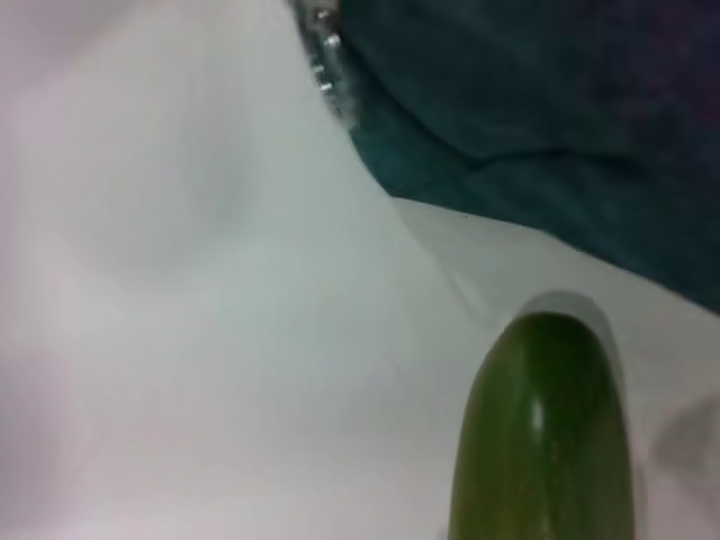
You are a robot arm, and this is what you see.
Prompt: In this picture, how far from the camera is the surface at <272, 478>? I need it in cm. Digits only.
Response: 23.0

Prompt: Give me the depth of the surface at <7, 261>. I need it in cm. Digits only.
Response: 24.4

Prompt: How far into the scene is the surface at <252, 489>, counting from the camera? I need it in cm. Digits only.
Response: 23.2

